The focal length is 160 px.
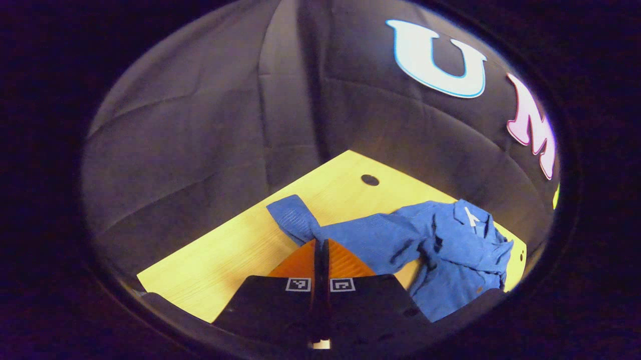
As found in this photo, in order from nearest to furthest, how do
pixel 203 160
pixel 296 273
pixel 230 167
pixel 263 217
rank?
pixel 296 273 → pixel 263 217 → pixel 203 160 → pixel 230 167

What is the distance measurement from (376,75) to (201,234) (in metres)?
0.940

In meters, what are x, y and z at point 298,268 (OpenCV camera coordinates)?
(-0.015, 0.068, 0.098)

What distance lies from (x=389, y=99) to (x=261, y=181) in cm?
59.3

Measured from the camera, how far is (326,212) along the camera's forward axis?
0.311 m

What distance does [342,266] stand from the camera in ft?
0.327

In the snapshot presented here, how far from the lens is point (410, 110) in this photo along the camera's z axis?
0.369 metres

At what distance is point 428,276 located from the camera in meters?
0.172

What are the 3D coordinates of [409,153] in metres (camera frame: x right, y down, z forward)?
(0.292, -0.113, 0.451)

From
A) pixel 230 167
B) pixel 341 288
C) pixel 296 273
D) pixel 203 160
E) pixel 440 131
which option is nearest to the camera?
pixel 341 288

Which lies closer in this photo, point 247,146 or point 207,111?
point 207,111

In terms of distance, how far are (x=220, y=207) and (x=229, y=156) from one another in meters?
0.244

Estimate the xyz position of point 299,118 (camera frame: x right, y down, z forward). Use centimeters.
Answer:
(-7.7, -28.7, 56.4)

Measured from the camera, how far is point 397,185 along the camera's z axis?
424 millimetres

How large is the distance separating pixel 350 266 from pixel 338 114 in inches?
21.56

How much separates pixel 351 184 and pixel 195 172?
512 mm

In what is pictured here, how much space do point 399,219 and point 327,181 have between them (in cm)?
20.4

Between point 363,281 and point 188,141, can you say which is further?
point 188,141

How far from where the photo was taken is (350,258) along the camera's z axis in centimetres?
11.1

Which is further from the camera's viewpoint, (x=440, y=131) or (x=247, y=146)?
(x=247, y=146)

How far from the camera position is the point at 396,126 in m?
0.430

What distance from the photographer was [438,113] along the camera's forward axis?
316 millimetres

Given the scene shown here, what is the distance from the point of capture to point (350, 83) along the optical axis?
1.378ft
